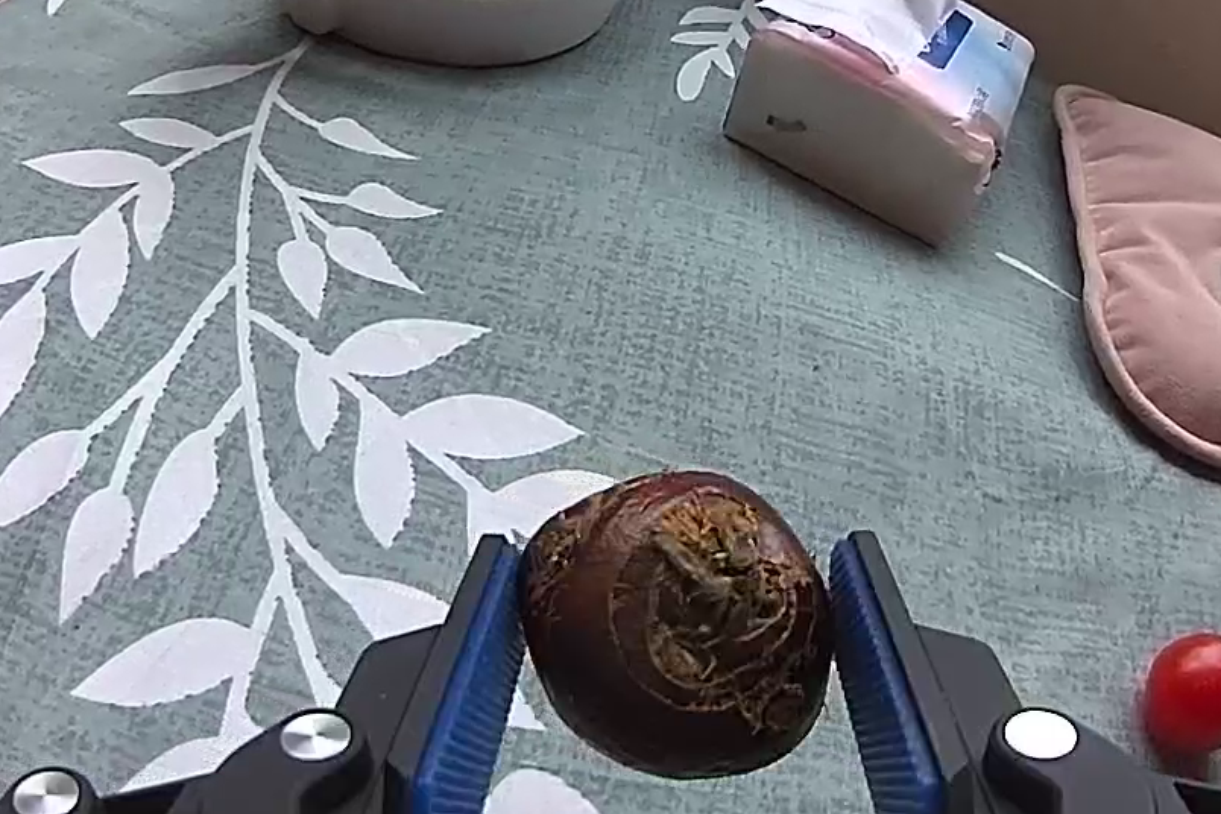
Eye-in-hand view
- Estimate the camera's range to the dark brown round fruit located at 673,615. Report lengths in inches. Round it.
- ~4 in
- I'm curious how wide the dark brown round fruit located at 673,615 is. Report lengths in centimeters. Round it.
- ~4 cm
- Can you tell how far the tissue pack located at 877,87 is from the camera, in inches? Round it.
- ~12 in
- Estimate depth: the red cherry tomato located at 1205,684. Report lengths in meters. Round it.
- ~0.18 m
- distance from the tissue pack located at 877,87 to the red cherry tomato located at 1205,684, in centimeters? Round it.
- ~21 cm
